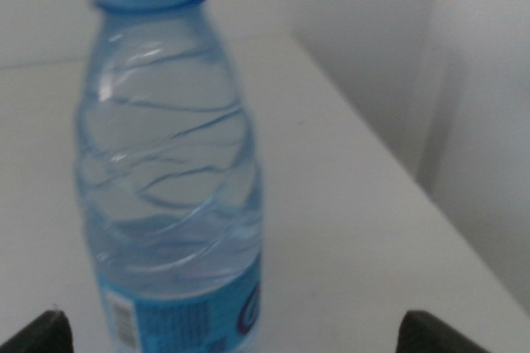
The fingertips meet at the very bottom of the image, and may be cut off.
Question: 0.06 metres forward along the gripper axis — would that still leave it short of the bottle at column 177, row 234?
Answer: no

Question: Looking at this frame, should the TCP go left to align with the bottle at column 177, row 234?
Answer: yes

